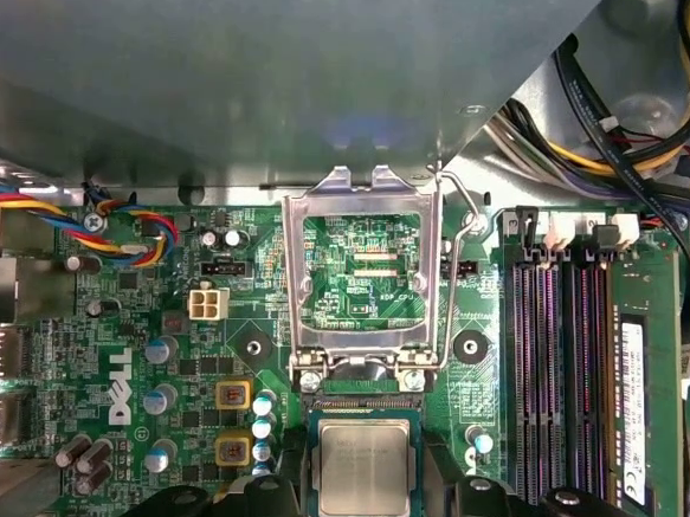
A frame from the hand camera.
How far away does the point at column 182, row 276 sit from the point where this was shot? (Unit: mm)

approximately 162 millimeters

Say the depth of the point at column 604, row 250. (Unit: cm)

approximately 14.9 centimeters

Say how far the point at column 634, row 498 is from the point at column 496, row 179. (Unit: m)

approximately 0.113 meters

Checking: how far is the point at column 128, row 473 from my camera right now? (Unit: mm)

approximately 158 millimeters

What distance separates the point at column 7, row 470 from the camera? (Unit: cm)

approximately 14.3 centimeters

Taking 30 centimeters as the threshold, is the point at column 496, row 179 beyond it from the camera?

nope

